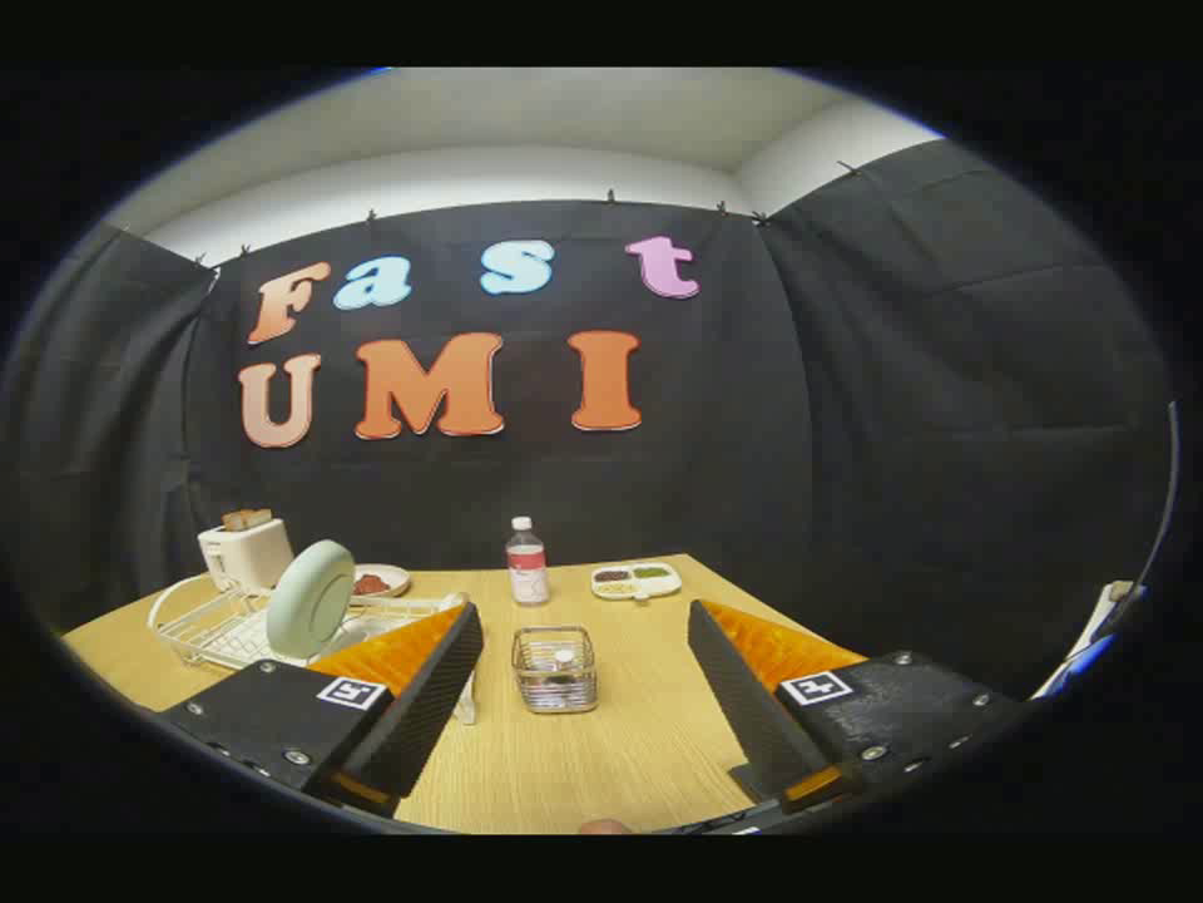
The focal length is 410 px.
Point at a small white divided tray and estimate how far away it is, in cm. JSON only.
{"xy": [637, 587], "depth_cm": 69.9}
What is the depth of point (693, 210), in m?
0.91
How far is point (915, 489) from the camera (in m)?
0.66
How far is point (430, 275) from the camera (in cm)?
83.5
